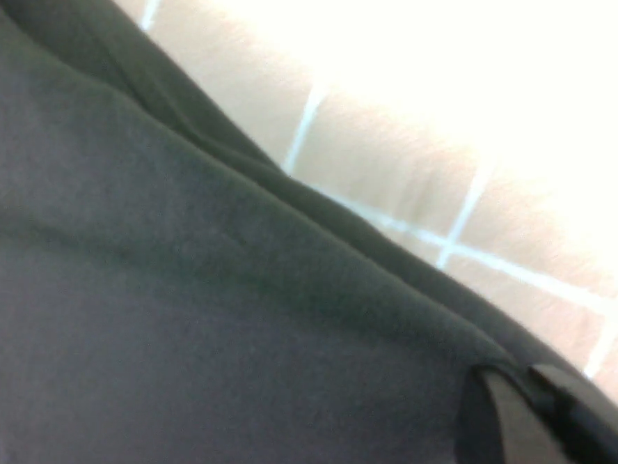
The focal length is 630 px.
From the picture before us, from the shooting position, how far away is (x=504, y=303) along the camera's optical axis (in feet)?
0.542

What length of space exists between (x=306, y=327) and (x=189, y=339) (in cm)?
2.9

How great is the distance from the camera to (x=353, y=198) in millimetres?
162

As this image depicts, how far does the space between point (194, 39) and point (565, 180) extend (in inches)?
3.89

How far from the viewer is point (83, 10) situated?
0.510ft

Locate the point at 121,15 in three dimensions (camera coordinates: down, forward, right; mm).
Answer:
(-54, 158, -47)

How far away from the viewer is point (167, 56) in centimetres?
15.8

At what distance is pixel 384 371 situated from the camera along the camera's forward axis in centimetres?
14.9

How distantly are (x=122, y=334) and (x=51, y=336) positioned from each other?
18 mm

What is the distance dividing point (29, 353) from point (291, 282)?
69mm

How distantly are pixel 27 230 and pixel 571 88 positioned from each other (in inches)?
5.42

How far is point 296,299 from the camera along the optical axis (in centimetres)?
15.2

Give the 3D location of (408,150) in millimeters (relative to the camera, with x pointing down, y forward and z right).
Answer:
(-20, 161, 25)

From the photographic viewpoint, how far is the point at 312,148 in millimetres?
161

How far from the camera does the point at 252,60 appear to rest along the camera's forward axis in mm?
159

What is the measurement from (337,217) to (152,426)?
0.070 meters

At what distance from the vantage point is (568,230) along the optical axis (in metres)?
0.162

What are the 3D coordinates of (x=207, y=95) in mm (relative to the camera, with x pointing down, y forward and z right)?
(-34, 159, -25)
